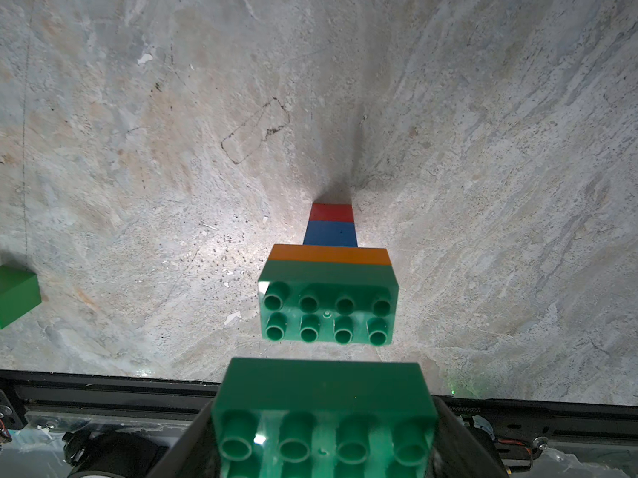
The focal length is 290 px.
true length of the wide green brick @ (331, 302):
6.1 centimetres.
closer one (the wide green brick @ (331, 302), the orange oblong brick @ (285, 252)):
The wide green brick.
